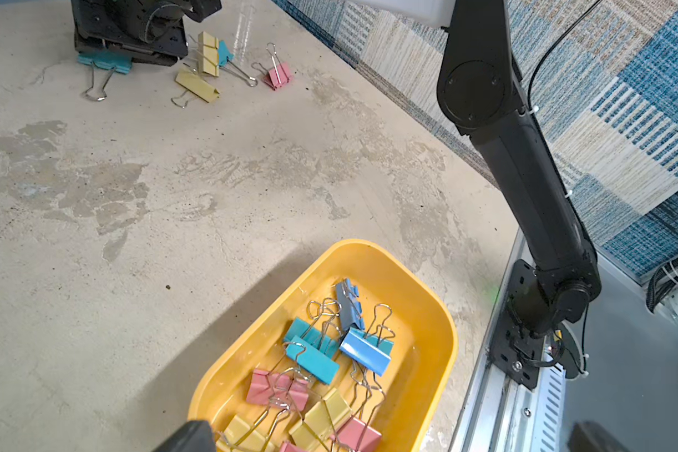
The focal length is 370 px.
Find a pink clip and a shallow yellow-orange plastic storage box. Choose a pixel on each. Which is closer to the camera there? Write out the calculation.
Pink clip: pixel (269, 384), depth ≈ 32.3 cm
Shallow yellow-orange plastic storage box: pixel (414, 380), depth ≈ 39.1 cm
Depths: 32.3 < 39.1
Answer: pink clip
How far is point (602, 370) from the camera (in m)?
0.552
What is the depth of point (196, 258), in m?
0.377
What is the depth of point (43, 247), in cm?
32.0
